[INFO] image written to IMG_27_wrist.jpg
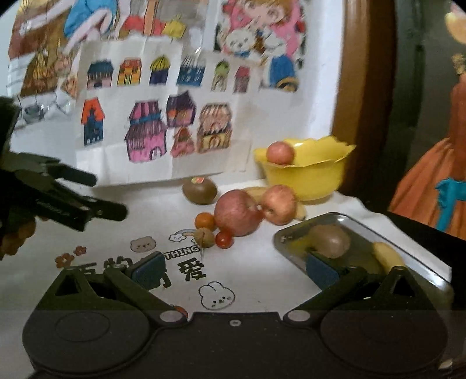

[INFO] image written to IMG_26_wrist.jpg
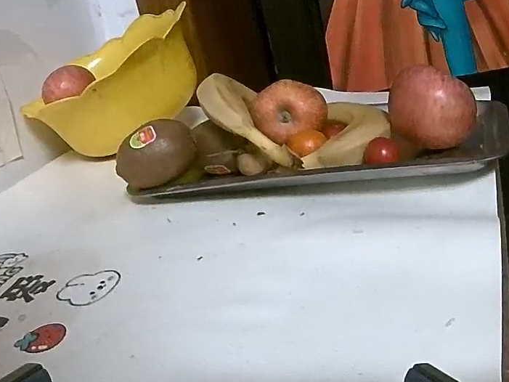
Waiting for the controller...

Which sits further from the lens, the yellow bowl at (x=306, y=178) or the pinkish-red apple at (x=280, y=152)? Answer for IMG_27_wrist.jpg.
pinkish-red apple
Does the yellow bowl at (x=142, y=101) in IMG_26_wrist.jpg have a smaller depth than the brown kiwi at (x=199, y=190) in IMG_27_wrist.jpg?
No.
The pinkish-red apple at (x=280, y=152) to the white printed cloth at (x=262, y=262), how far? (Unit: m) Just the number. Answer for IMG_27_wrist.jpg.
0.268
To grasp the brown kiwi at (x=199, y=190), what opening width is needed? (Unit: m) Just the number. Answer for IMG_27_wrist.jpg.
0.066
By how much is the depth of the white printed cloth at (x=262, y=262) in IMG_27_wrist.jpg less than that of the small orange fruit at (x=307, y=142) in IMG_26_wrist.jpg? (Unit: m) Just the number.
0.127
